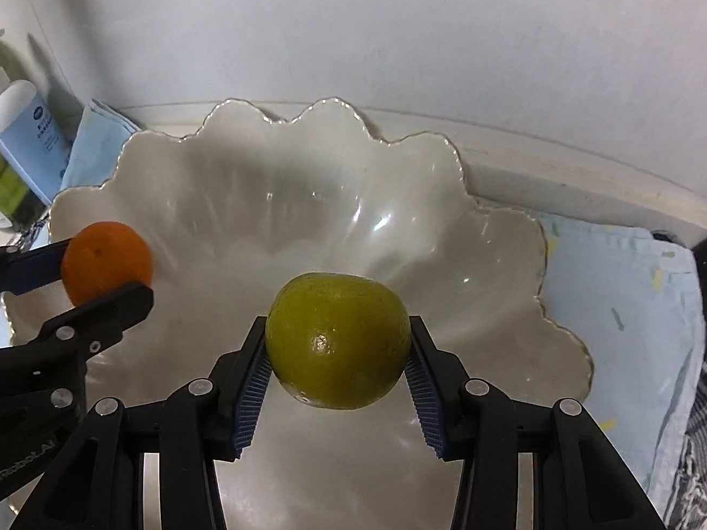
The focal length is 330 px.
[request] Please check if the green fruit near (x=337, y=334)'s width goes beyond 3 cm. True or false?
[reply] true
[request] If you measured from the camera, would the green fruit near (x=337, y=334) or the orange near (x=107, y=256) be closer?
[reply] the green fruit
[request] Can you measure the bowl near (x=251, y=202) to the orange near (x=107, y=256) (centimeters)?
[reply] 9.7 cm
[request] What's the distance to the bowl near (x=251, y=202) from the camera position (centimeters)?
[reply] 19.4 cm
